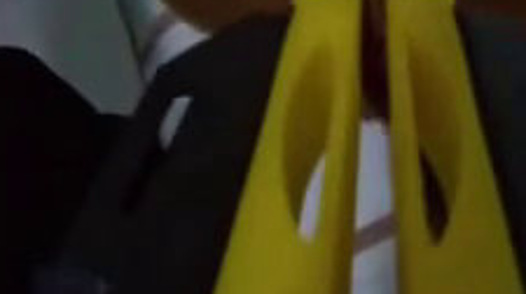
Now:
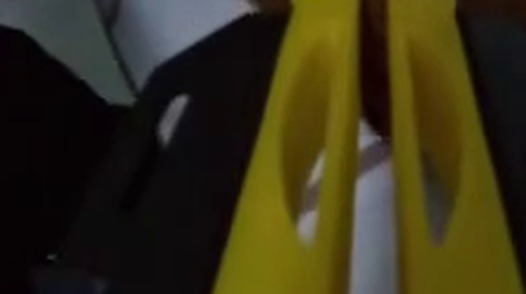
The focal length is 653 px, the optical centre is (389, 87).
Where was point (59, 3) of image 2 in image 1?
out of view
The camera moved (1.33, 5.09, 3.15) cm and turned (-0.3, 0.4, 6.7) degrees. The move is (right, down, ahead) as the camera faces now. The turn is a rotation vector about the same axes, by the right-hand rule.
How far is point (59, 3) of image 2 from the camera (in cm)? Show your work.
Match in image 1: out of view, so can't triangulate
Estimated depth: about 141.6 cm
